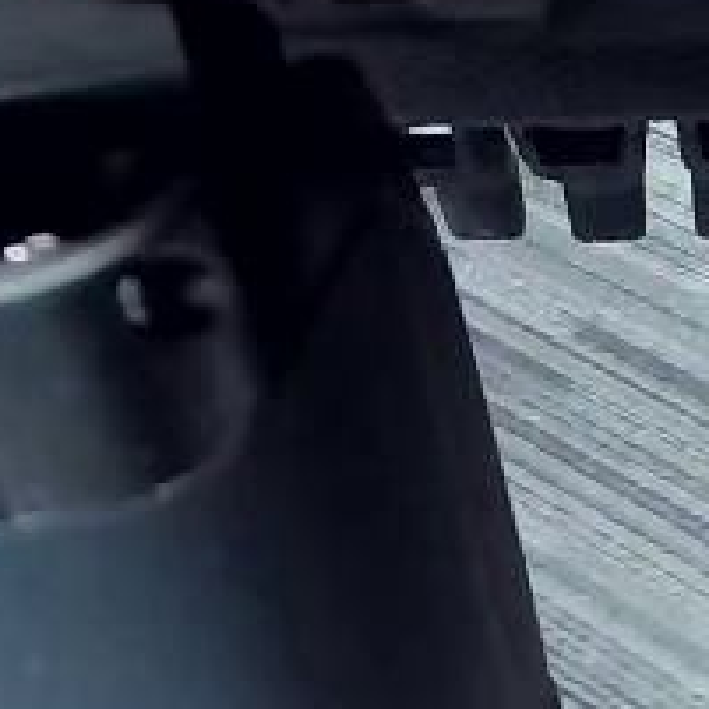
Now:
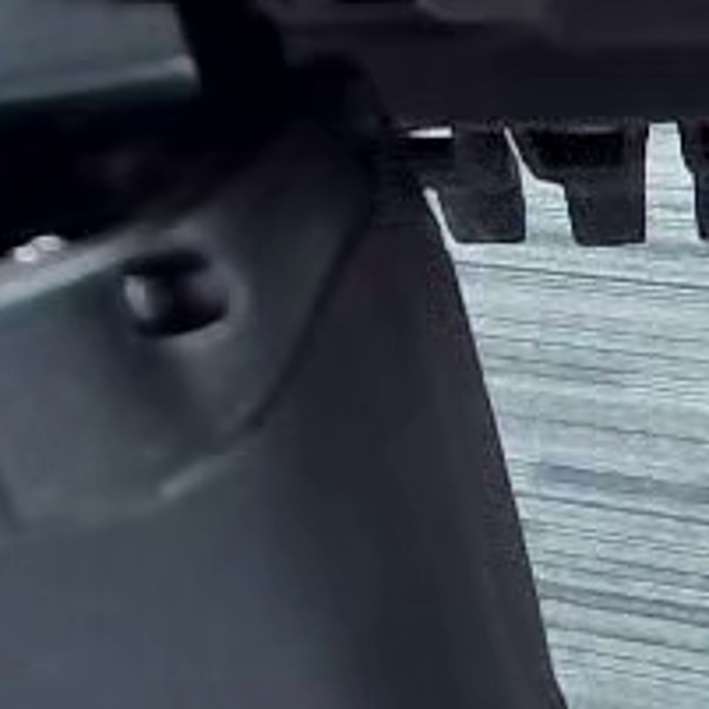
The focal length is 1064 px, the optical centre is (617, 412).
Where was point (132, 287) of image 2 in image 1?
on the gripper
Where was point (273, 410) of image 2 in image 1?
on the gripper
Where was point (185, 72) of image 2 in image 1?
on the gripper
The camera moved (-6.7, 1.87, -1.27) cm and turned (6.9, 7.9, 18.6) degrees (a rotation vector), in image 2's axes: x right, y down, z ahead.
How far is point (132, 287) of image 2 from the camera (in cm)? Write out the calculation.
In image 1: it moves with the camera, so can't triangulate
Depth: about 4.9 cm
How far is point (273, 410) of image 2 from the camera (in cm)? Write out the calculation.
In image 1: it moves with the camera, so can't triangulate
Depth: about 5.4 cm
